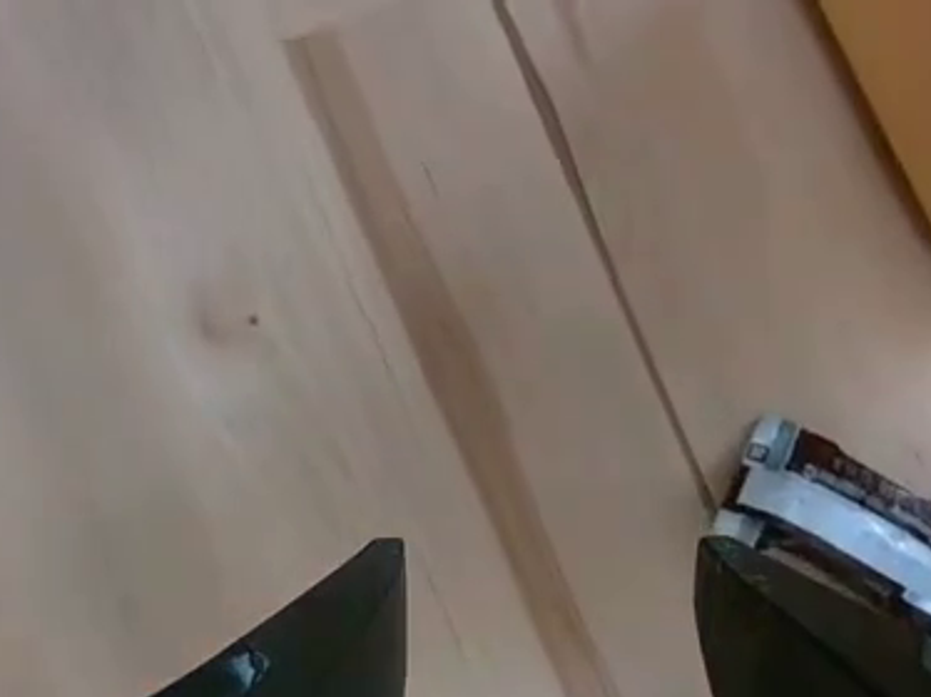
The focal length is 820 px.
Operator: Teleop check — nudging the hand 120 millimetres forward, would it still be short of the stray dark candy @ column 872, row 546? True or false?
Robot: False
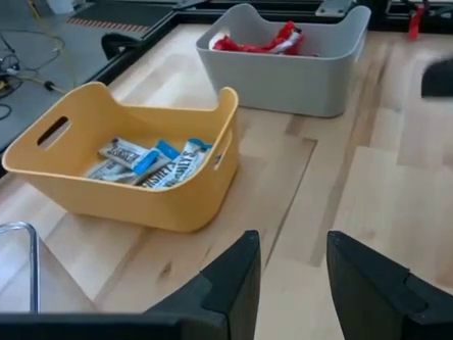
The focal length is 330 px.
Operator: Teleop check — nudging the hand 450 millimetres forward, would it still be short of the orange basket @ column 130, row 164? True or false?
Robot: False
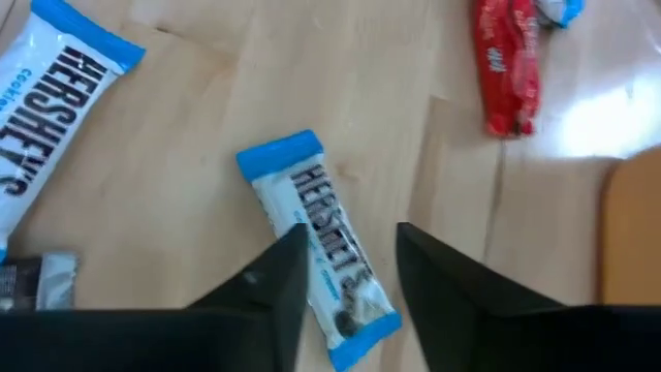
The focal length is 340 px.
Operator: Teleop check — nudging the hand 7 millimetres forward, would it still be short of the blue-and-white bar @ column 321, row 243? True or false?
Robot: True
